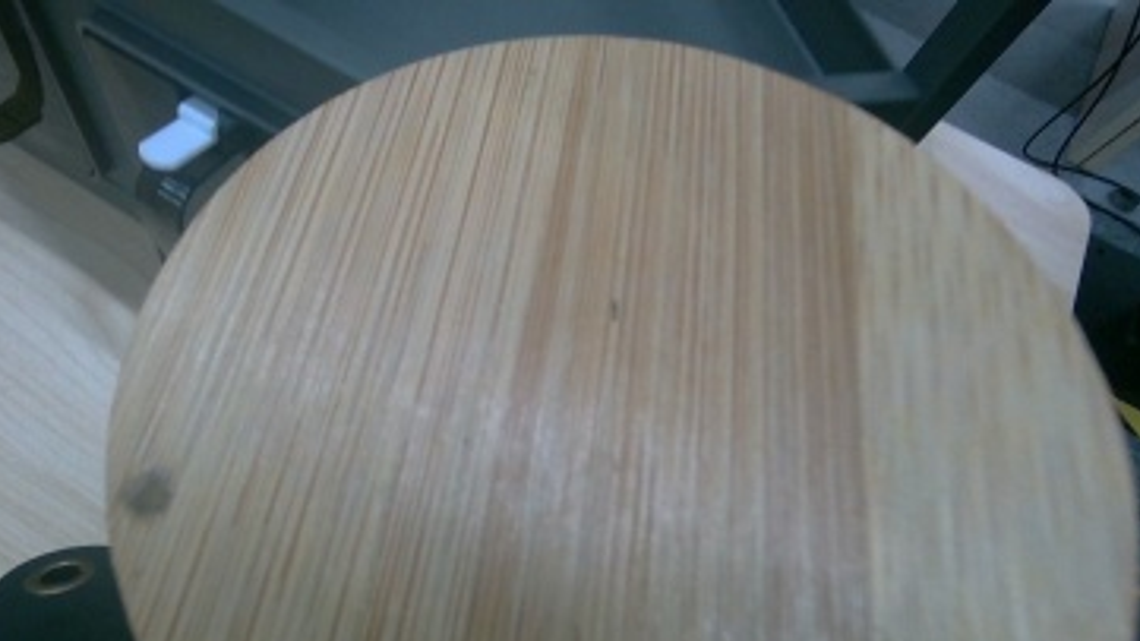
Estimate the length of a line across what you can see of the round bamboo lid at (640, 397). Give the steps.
Real span ≈ 8.6 cm
Edge pixels: (118, 397), (1106, 397)
Span in the image = 1106 - 118 = 988 px
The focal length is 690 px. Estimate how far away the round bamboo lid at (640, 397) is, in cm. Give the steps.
Depth = focal length × real span / span in the image = 690 × 8.6 / 988 = 6.0 cm
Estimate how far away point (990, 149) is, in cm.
36.3
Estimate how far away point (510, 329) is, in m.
0.06
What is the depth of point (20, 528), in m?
0.23
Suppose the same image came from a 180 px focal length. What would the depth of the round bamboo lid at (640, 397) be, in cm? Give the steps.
Depth = focal length × real span / span in the image = 180 × 8.6 / 988 = 1.6 cm
